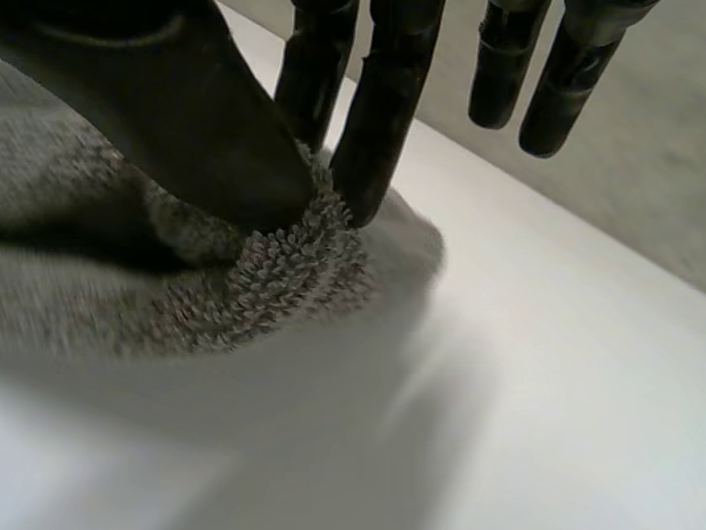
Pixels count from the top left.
[request] How far away from the viewer does the spot at pixel (677, 102) sit? Answer in a sentence.
[reply] In this image, the depth of the spot at pixel (677, 102) is roughly 56.7 cm.
[request] I want to know how far the spot at pixel (538, 204) is from the spot at pixel (700, 302). Answer in a sentence.
[reply] The actual distance between the spot at pixel (538, 204) and the spot at pixel (700, 302) is close to 19.4 cm.
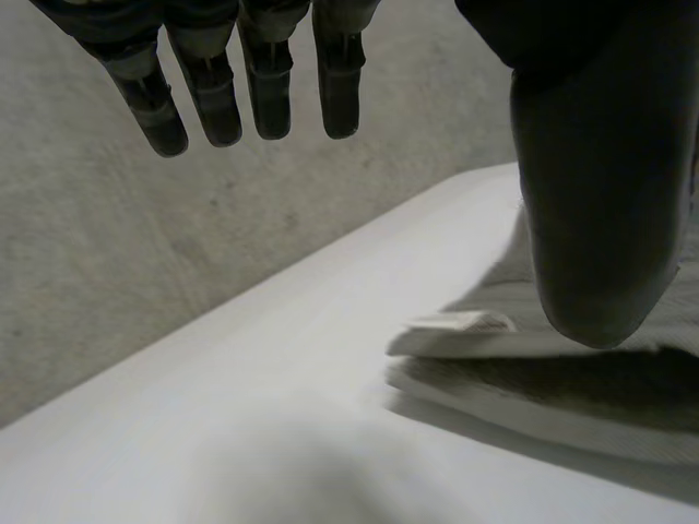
[request] How far away from the viewer does the spot at pixel (22, 332) sit? Answer in a sentence.
[reply] In this image, the depth of the spot at pixel (22, 332) is roughly 54.7 cm.
[request] I want to know how far the spot at pixel (414, 508) is from the spot at pixel (149, 386). Answer in a sentence.
[reply] The actual distance between the spot at pixel (414, 508) and the spot at pixel (149, 386) is close to 37.3 cm.
